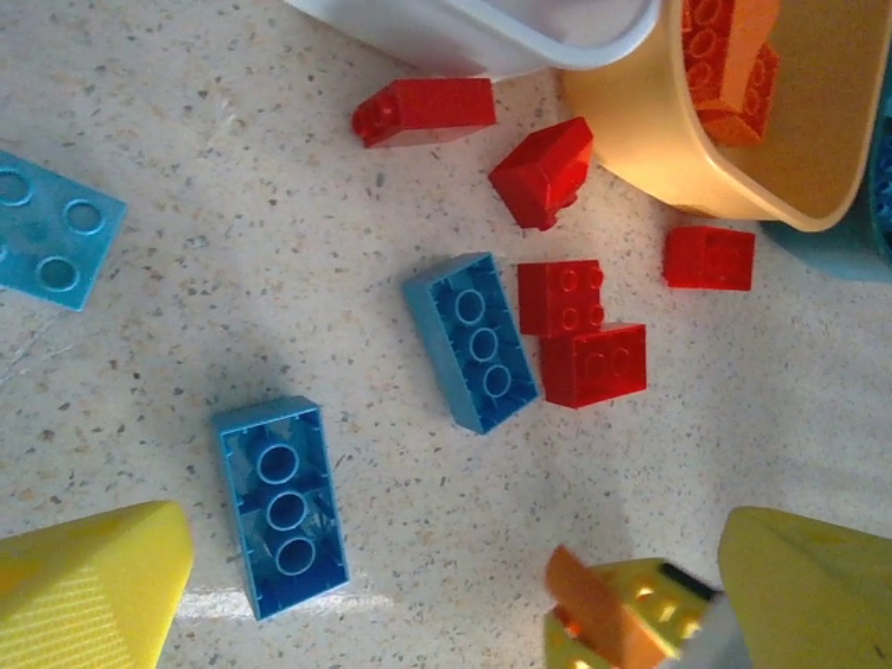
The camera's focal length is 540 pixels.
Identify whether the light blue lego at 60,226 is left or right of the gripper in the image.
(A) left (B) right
(A)

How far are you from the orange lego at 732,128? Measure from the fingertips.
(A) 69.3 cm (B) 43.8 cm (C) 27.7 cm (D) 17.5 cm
(C)

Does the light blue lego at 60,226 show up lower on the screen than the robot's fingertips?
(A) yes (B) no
(B)

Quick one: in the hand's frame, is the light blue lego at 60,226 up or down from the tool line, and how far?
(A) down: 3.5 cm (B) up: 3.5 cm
(B)

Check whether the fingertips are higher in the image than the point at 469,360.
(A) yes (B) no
(B)

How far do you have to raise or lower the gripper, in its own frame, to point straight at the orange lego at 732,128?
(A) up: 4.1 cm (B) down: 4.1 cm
(A)

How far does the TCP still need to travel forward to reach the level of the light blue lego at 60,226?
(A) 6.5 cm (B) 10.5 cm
(A)

